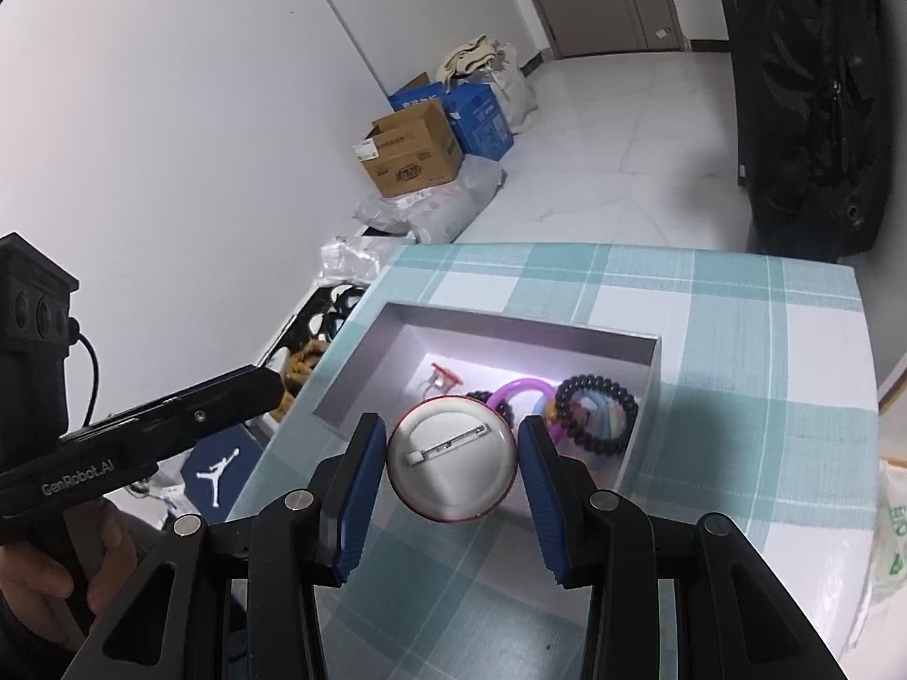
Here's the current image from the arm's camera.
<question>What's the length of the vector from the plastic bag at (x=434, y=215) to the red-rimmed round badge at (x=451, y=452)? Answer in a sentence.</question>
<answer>As the crow flies, the plastic bag at (x=434, y=215) to the red-rimmed round badge at (x=451, y=452) is 101.9 centimeters.</answer>
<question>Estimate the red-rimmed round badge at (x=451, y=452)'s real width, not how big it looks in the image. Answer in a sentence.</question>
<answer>The breadth of the red-rimmed round badge at (x=451, y=452) is about 4.0 centimeters.</answer>
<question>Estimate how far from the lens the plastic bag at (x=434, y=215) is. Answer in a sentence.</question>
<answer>The distance between the lens and the plastic bag at (x=434, y=215) is 107.3 centimeters.</answer>
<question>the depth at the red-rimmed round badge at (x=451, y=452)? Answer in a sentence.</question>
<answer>The camera is separated from the red-rimmed round badge at (x=451, y=452) by 11.6 centimeters.</answer>
